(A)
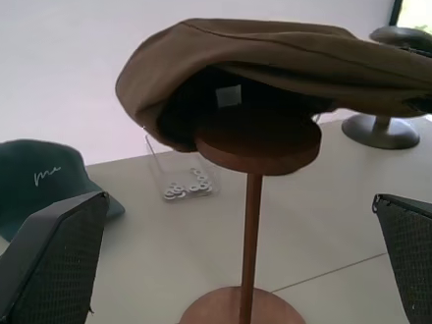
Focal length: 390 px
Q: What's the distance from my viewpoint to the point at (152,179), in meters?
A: 0.643
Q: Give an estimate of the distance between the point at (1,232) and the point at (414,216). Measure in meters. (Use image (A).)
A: 0.546
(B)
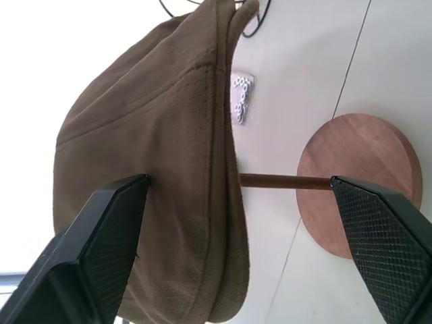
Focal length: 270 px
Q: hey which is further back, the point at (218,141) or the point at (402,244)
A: point at (218,141)
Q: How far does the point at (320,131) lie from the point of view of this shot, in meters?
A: 0.304
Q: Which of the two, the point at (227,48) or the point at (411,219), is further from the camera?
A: point at (227,48)
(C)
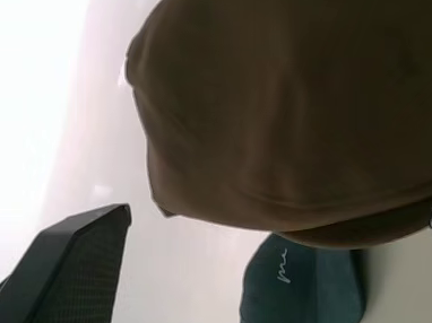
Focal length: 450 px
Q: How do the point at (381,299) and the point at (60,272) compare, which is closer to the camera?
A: point at (60,272)
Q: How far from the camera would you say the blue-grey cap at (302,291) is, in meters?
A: 0.538
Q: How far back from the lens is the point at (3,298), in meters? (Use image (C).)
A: 0.065
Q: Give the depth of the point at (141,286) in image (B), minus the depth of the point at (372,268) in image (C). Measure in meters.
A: -0.340
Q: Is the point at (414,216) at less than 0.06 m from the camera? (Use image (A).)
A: nope
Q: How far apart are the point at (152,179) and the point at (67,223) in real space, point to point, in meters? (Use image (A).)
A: 0.573
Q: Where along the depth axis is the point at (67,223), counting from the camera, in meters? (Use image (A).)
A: 0.076
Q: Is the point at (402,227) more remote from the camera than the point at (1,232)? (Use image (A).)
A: nope
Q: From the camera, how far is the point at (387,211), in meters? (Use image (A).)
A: 0.100
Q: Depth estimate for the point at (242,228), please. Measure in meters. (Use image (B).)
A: 0.086
